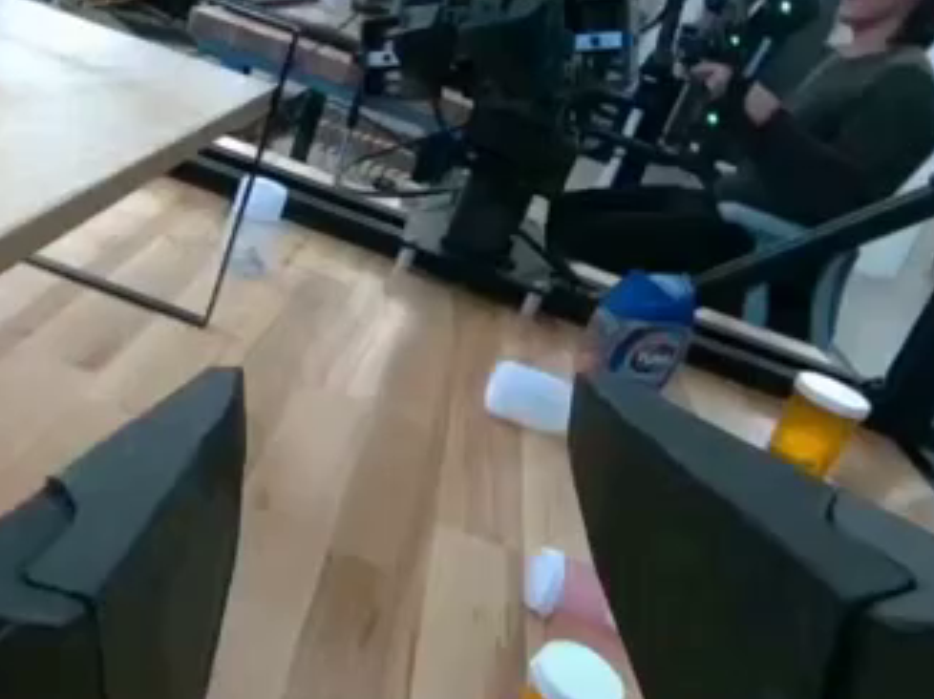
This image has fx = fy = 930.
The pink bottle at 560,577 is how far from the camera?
39.2cm.
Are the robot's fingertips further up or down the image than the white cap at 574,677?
Up.
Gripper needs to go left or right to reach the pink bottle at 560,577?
Right.
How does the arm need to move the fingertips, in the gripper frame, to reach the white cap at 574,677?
5.8cm right, 15.3cm down, 11.5cm forward.
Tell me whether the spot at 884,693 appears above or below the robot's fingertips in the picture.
Below.
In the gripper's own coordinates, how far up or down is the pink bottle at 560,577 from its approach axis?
20.7cm down.
